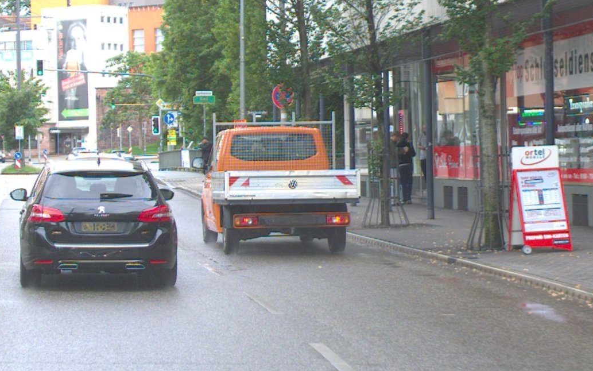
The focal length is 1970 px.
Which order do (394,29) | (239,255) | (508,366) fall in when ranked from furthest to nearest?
(394,29) > (239,255) > (508,366)

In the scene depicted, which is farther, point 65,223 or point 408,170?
point 408,170

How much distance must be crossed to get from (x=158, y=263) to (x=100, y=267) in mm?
613

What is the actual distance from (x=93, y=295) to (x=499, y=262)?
6237 mm

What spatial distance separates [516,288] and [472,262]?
4180 mm

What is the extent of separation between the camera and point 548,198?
2673cm

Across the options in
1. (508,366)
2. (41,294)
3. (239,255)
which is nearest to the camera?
(508,366)

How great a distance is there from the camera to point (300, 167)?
3049 cm

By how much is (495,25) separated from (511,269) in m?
5.06

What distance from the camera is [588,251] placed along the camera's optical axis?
2651cm

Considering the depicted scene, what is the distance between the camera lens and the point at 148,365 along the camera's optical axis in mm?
14188

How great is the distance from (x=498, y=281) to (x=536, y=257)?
275cm

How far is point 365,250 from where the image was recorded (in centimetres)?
2903

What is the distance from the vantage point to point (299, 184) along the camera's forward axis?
92.7 feet

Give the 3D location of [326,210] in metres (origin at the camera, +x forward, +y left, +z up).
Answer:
(30.50, -0.47, -0.38)

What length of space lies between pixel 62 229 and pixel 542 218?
8124 mm

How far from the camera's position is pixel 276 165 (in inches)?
1198

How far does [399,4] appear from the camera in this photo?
36.8m

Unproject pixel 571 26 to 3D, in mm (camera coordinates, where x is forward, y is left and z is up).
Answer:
(29521, -4111, 2367)

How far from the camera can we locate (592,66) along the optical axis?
112 feet

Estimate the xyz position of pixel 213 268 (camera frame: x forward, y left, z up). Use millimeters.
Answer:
(26055, 1093, -1095)
